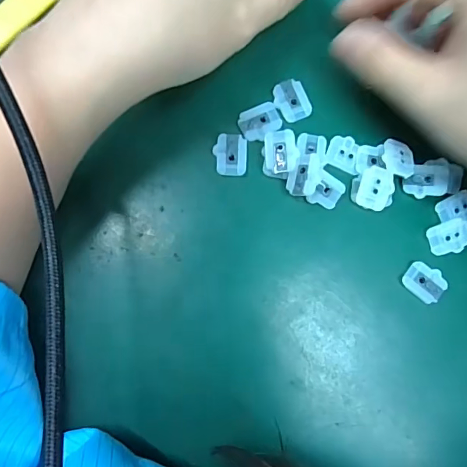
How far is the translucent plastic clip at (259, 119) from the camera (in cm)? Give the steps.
Edge pixels: (241, 132), (279, 114)
Physical size: about 2.2 cm
Size in the image = sqrt((279 - 241)^2 + (132 - 114)^2) = 42 px
Focal length: about 430 px
Depth = focal length * physical size / size in the image = 430 * 2.2 / 42 = 22.5 cm
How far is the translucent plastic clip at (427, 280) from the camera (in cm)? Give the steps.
Edge pixels: (408, 268), (442, 294)
Physical size: about 2.3 cm
Size in the image = sqrt((442 - 408)^2 + (294 - 268)^2) = 43 px
Depth = focal length * physical size / size in the image = 430 * 2.3 / 43 = 23.0 cm
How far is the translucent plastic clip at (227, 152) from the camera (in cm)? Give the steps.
Edge pixels: (230, 134), (230, 176)
Physical size: about 2.2 cm
Size in the image = 176 - 134 = 42 px
Depth = focal length * physical size / size in the image = 430 * 2.2 / 42 = 22.5 cm
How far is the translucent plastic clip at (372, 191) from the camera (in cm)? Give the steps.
Edge pixels: (374, 165), (374, 211)
Physical size: about 2.4 cm
Size in the image = 211 - 165 = 46 px
Depth = focal length * physical size / size in the image = 430 * 2.4 / 46 = 22.4 cm
